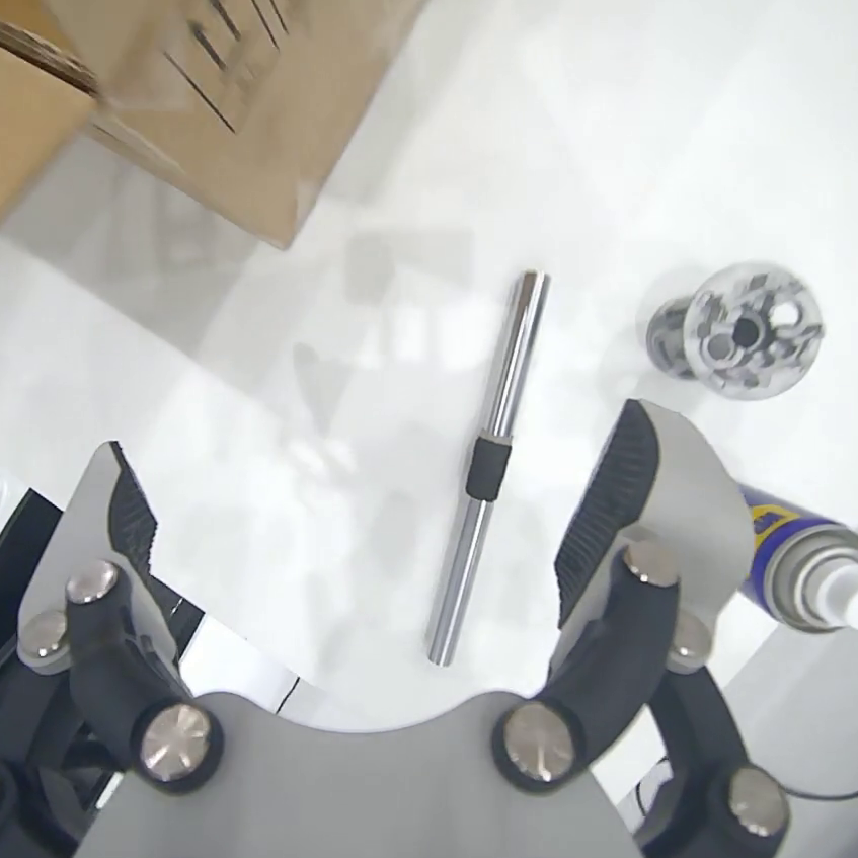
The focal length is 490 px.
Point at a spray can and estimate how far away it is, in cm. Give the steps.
Position in the image: (813, 566)
Edges: (788, 625), (830, 520)
Size in pixels = sqrt((830 - 788)**2 + (625 - 520)**2) = 113 px
Real size ~ 4.2 cm
Depth = focal length * real size / size in pixels = 490 * 4.2 / 113 = 18.2 cm
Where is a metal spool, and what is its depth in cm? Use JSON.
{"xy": [737, 328], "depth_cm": 20.6}
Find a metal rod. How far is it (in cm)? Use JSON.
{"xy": [488, 471], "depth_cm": 26.5}
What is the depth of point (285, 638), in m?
0.302
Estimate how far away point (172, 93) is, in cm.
12.9
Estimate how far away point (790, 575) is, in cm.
17.3
